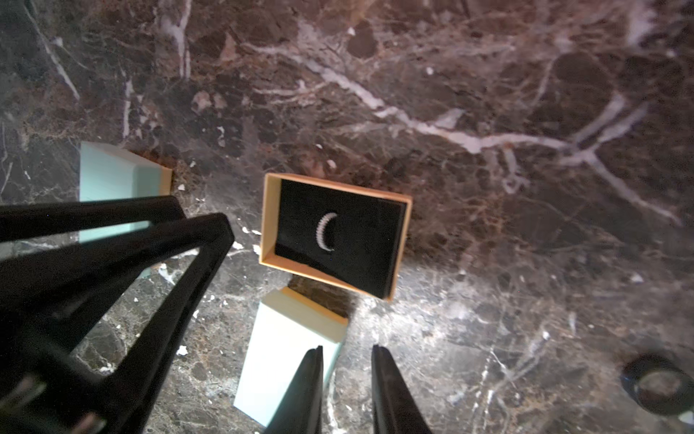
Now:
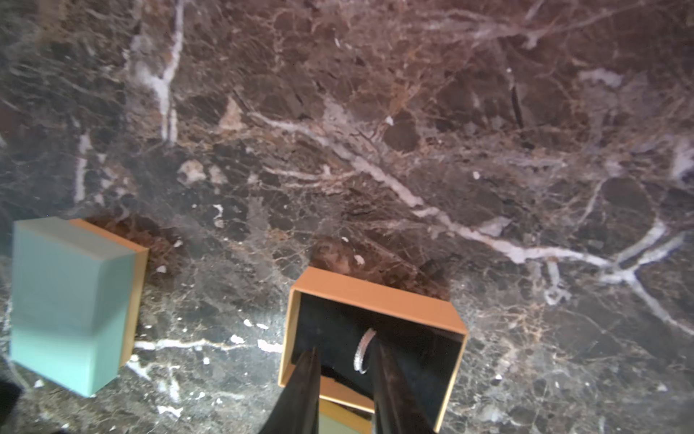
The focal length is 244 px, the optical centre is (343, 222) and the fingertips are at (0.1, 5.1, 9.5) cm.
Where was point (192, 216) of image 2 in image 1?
[202, 139]
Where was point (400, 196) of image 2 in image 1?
[363, 100]
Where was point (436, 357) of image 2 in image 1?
[382, 224]
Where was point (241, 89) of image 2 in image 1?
[235, 25]
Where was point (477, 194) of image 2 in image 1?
[431, 89]
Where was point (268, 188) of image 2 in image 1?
[257, 107]
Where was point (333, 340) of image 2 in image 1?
[306, 228]
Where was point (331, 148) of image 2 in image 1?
[305, 64]
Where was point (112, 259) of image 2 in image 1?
[143, 167]
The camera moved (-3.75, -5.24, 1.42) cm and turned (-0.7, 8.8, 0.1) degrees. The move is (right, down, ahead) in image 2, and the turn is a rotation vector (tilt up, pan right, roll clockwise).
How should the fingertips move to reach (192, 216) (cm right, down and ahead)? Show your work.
Match in image 1: (202, 139)
Lens distortion: small
With the camera's turn undone = (202, 139) rotated by (0.7, -8.8, -0.1) degrees = (146, 126)
Parallax in y = 126 - 216 = -90 px
Pixels from centre = 126 - 222 = -96 px
Depth = (focal length * move down - pixels from centre * move ahead) / parallax = (244 * (-5.24) - (-96) * 1.42) / (-90) = (-1278.56 - (-136.32)) / (-90) = -1142.24 / (-90) = 12.7 cm
Right of the camera = (x - centre x) * depth / focal length = (192 - 343) * 12.7 / 244 = -7.9 cm
Down from the camera = (y - centre y) * depth / focal length = (216 - 222) * 12.7 / 244 = -0.3 cm
From the fingertips = (right, down, depth) - fingertips = (-7.9, -0.3, 12.7) - (0.1, 5.1, 9.5) = (-8.0, -5.4, 3.2) cm
Between the fingers? no
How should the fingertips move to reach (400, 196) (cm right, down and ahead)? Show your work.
Match in image 1: (363, 100)
Lens distortion: small
With the camera's turn undone = (363, 100) rotated by (0.7, -8.8, -0.1) degrees = (325, 96)
Parallax in y = 96 - 196 = -100 px
Pixels from centre = 96 - 222 = -126 px
Depth = (focal length * move down - pixels from centre * move ahead) / parallax = (244 * (-5.24) - (-126) * 1.42) / (-100) = (-1278.56 - (-178.92)) / (-100) = -1099.64 / (-100) = 11.0 cm
Right of the camera = (x - centre x) * depth / focal length = (400 - 343) * 11.0 / 244 = 2.6 cm
Down from the camera = (y - centre y) * depth / focal length = (196 - 222) * 11.0 / 244 = -1.2 cm
From the fingertips = (right, down, depth) - fingertips = (2.6, -1.2, 11.0) - (0.1, 5.1, 9.5) = (2.5, -6.3, 1.5) cm
Between the fingers? no
